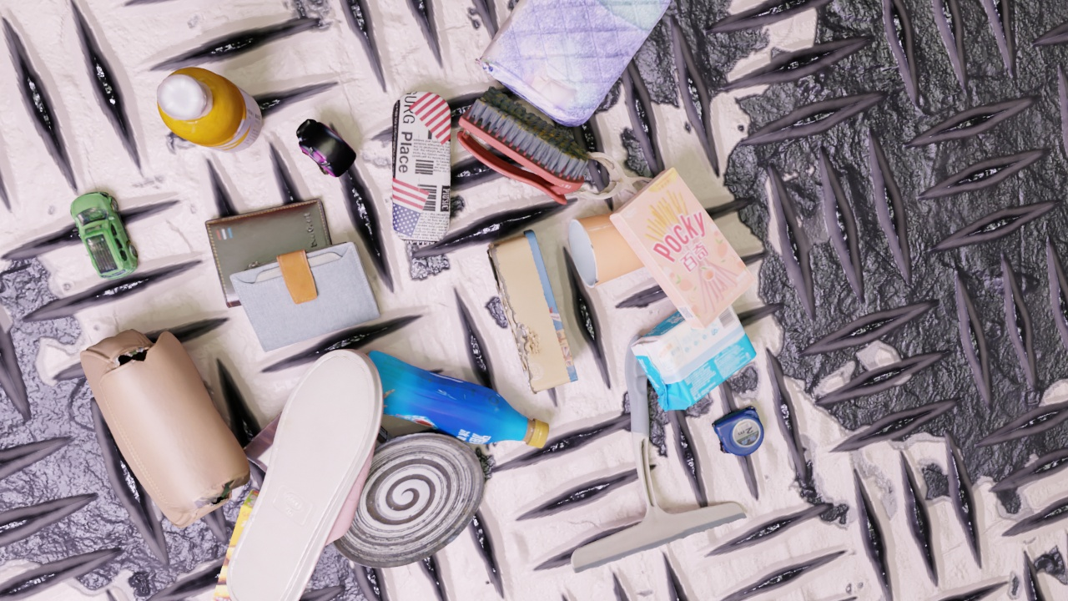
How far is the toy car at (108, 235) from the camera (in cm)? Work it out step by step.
Edges: (87, 193), (121, 277)
Real size ≈ 9.3 cm
Size in the image = √((121 - 87)² + (277 - 193)²) = 91 px
Focal length ≈ 770 px
Depth = focal length · real size / size in the image = 770 · 9.3 / 91 = 78.7 cm
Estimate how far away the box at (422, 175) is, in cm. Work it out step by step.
Edges: (421, 91), (421, 241)
Real size ≈ 16.1 cm
Size in the image = 241 - 91 = 150 px
Depth = focal length · real size / size in the image = 770 · 16.1 / 150 = 82.6 cm
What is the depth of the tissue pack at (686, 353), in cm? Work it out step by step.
Edges: (649, 381), (740, 321)
Real size ≈ 12.5 cm
Size in the image = √((740 - 649)² + (381 - 321)²) = 109 px
Depth = focal length · real size / size in the image = 770 · 12.5 / 109 = 88.3 cm
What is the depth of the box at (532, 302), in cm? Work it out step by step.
Edges: (509, 237), (555, 387)
Real size ≈ 17.0 cm
Size in the image = √((555 - 509)² + (387 - 237)²) = 157 px
Depth = focal length · real size / size in the image = 770 · 17.0 / 157 = 83.4 cm
